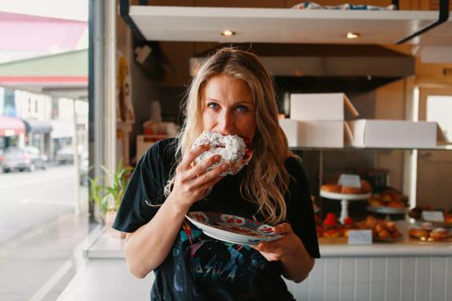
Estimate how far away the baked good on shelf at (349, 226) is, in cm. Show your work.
Edges: (345, 217), (347, 236)
Physical span ≈ 10.1 cm
Span in the image = √((347 - 345)² + (236 - 217)²) = 19 px
Focal length ≈ 430 px
Depth = focal length × physical span / span in the image = 430 × 10.1 / 19 = 228.6 cm
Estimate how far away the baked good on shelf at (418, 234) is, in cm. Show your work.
Edges: (408, 231), (429, 236)
Physical span ≈ 10.9 cm
Span in the image = √((429 - 408)² + (236 - 231)²) = 22 px
Depth = focal length × physical span / span in the image = 430 × 10.9 / 22 = 213.0 cm
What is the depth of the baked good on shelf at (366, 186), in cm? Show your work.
Edges: (364, 179), (364, 193)
Physical span ≈ 7.8 cm
Span in the image = 193 - 179 = 14 px
Depth = focal length × physical span / span in the image = 430 × 7.8 / 14 = 239.6 cm
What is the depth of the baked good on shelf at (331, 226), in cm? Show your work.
Edges: (333, 212), (333, 237)
Physical span ≈ 12.9 cm
Span in the image = 237 - 212 = 25 px
Depth = focal length × physical span / span in the image = 430 × 12.9 / 25 = 221.9 cm
